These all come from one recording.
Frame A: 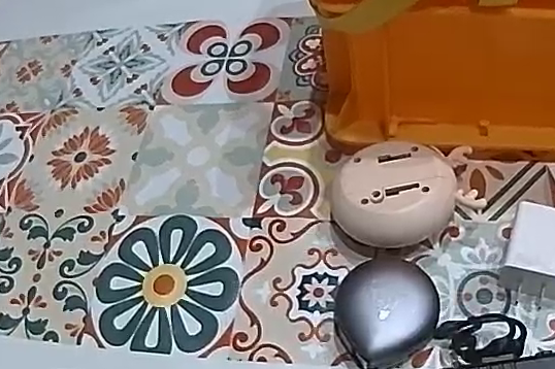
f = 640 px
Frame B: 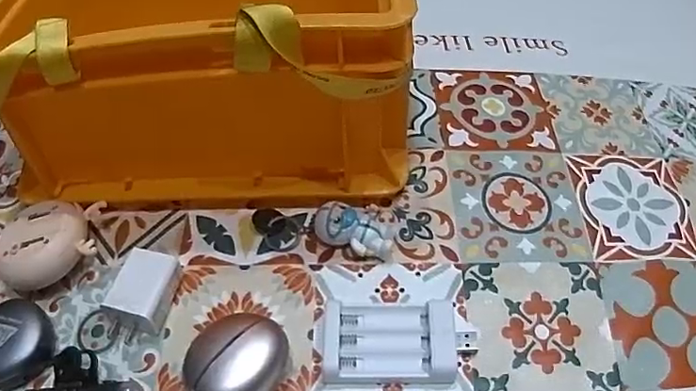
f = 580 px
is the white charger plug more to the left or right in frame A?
right
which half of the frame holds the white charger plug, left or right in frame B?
left
